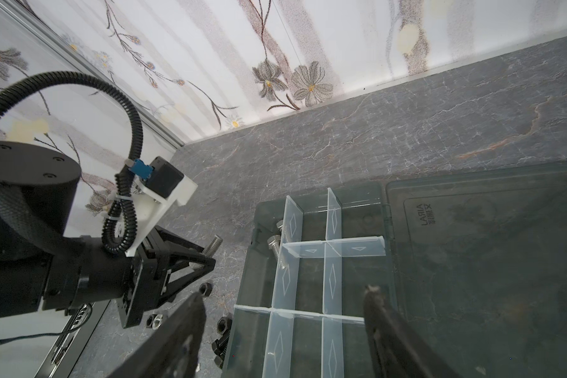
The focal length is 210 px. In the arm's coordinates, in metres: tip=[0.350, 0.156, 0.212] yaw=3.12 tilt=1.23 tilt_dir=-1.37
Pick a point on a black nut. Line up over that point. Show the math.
Black nut: at (206, 286)
Where the gripper would land: (378, 350)
Offset right in the image ≈ -0.267 m
Offset up in the image ≈ 0.094 m
Image right, in the arm's axes = (cos(yaw), sin(yaw)) = (cos(3.12), sin(3.12)) = (-1.000, 0.022)
Image up, in the arm's axes = (-sin(yaw), cos(yaw)) = (-0.022, -1.000)
Move = offset right × image right + offset up × image up = -0.267 × (-1.000, 0.022) + 0.094 × (-0.022, -1.000) = (0.265, -0.100) m
Goal = tip + move = (0.350, 0.156) + (0.265, -0.100) = (0.615, 0.056) m
Length of the move = √(0.265² + (-0.100)²) = 0.283 m
Already lined up (within 0.02 m)? 0.283 ≥ 0.02, so no
